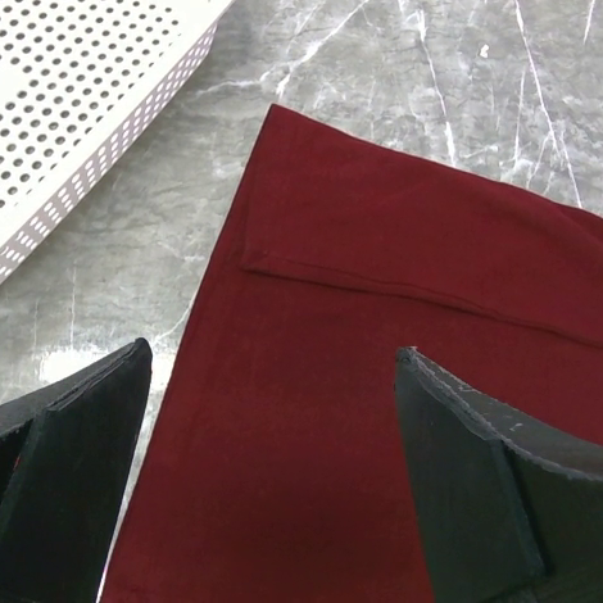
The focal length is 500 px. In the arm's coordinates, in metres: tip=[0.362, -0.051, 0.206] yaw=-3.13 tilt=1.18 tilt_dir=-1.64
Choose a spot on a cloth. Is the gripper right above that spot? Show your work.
Cloth: at (359, 250)
Where the gripper would land: (227, 405)
Gap right in the image: about 0.090 m
Gap up in the image: about 0.114 m
Image right, in the arm's axes = (cos(yaw), sin(yaw)) = (cos(-3.13), sin(-3.13)) = (-1.000, -0.012)
Image up, in the arm's axes = (-sin(yaw), cos(yaw)) = (0.012, -1.000)
Move = gap right * image right + gap up * image up = 0.090 * (-1.000, -0.012) + 0.114 * (0.012, -1.000) = (-0.089, -0.115) m
Target = tip + move = (0.362, -0.051) + (-0.089, -0.115) = (0.273, -0.166) m
Length of the move = sqrt((-0.089)^2 + (-0.115)^2) = 0.145 m
Lined up (within 0.02 m)? 0.145 >= 0.02, so no
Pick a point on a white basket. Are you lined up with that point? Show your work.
White basket: at (19, 90)
Where the gripper would land: (227, 405)
Gap right in the image: about -0.158 m
Gap up in the image: about 0.213 m
Image right, in the arm's axes = (cos(yaw), sin(yaw)) = (cos(-3.13), sin(-3.13)) = (-1.000, -0.012)
Image up, in the arm's axes = (-sin(yaw), cos(yaw)) = (0.012, -1.000)
Move = gap right * image right + gap up * image up = -0.158 * (-1.000, -0.012) + 0.213 * (0.012, -1.000) = (0.161, -0.211) m
Target = tip + move = (0.362, -0.051) + (0.161, -0.211) = (0.523, -0.262) m
Length of the move = sqrt(0.161^2 + (-0.211)^2) = 0.265 m
Lined up (within 0.02 m)? 0.265 >= 0.02, so no
